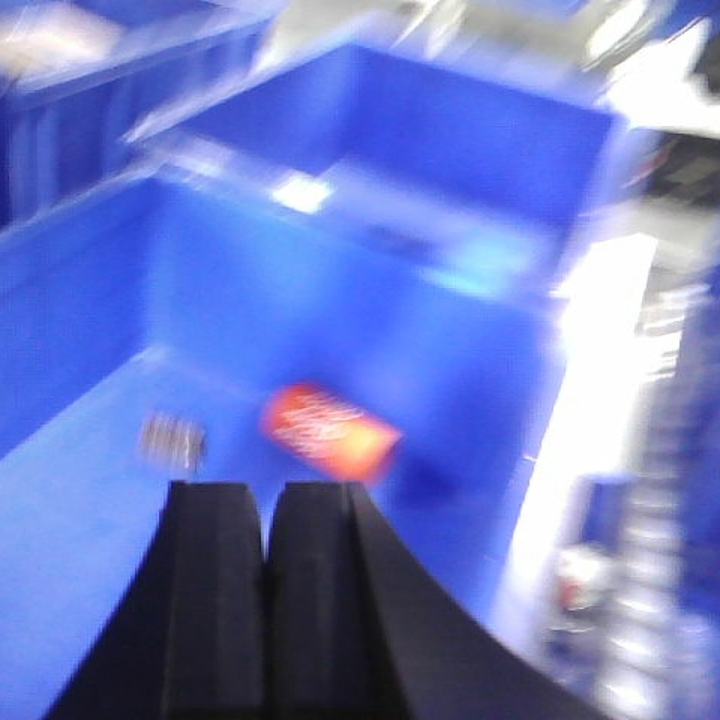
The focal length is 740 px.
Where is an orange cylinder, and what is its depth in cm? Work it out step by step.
Position in the image: (341, 438)
Endpoints: (268, 403), (387, 463)
Apparent span = sqrt((387 - 268)^2 + (463 - 403)^2) = 133 px
Real span: about 10.2 cm
Depth = focal length * real span / apparent span = 740 * 10.2 / 133 = 56.8 cm
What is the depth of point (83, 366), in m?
0.534
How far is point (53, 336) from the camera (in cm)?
48.7
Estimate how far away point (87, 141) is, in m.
0.626
